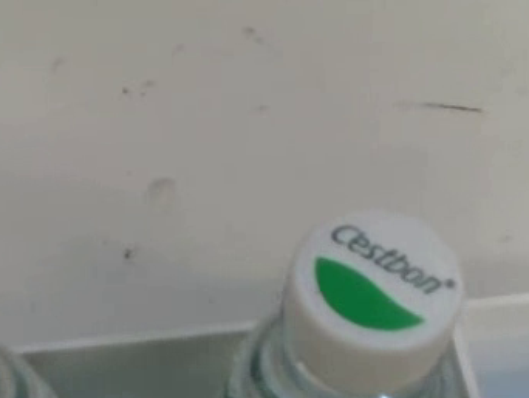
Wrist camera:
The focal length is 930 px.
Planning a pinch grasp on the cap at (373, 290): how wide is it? 1.2 in.
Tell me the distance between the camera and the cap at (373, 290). 6.5 in.
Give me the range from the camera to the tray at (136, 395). 12.6 in.
